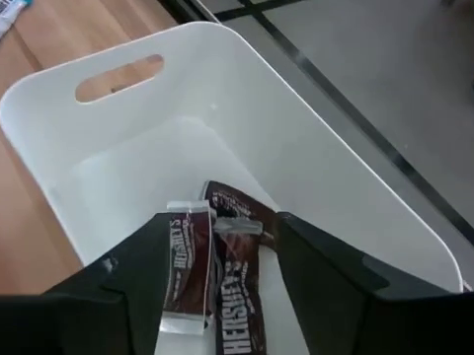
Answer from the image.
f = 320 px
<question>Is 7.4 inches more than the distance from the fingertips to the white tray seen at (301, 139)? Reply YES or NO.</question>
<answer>YES.</answer>
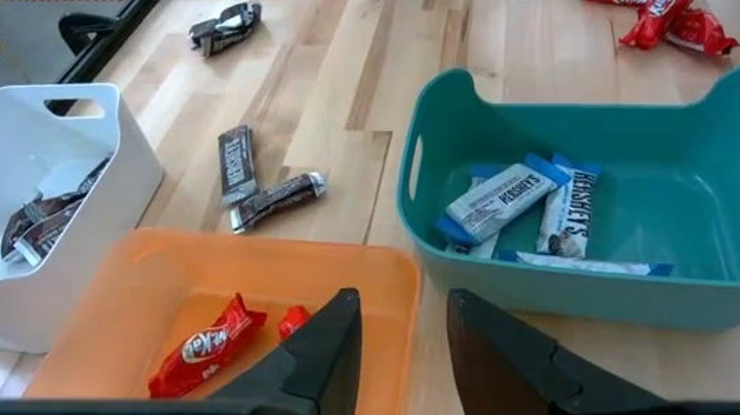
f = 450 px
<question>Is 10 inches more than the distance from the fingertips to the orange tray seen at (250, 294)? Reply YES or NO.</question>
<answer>YES.</answer>
